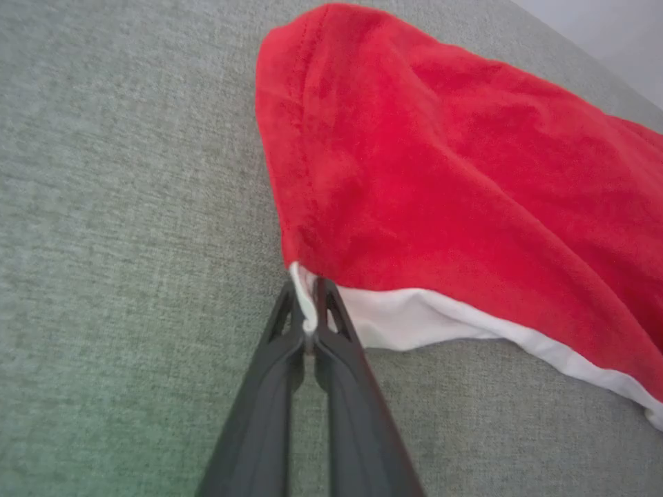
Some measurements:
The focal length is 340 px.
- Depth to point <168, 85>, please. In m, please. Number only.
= 0.114
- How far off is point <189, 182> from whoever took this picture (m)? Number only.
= 0.108
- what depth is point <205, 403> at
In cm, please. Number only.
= 9.8
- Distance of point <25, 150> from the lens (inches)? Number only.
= 3.6
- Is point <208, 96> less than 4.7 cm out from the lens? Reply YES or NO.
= NO
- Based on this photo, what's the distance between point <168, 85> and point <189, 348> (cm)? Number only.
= 8.8
